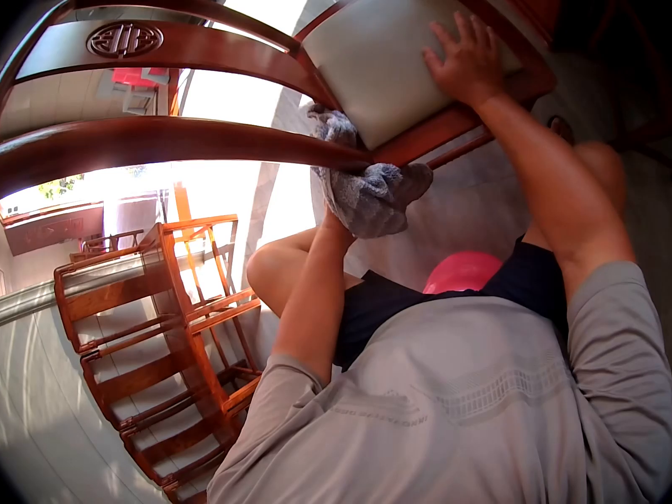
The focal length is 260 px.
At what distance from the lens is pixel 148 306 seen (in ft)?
3.67

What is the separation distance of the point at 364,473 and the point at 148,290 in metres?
1.40

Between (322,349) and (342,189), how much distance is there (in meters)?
0.24

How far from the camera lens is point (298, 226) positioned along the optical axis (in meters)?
1.08

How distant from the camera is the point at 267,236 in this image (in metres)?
1.15

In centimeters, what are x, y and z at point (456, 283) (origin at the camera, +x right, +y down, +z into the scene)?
(33.1, 8.5, 65.5)

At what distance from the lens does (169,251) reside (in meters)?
0.92

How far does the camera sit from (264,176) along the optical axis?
3.621 ft

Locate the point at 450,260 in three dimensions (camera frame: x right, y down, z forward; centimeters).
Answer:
(37.1, 2.5, 77.7)

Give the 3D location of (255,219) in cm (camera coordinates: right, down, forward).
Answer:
(-38.0, -15.7, 118.3)

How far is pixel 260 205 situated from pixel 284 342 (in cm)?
90.9

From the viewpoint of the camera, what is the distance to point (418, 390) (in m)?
0.23

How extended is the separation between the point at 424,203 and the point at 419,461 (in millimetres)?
763

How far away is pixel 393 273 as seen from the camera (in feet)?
2.94

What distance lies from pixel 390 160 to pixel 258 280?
323 mm

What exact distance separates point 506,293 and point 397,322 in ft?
0.62

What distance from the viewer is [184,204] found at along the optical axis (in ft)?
4.90

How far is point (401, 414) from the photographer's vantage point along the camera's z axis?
0.22 m
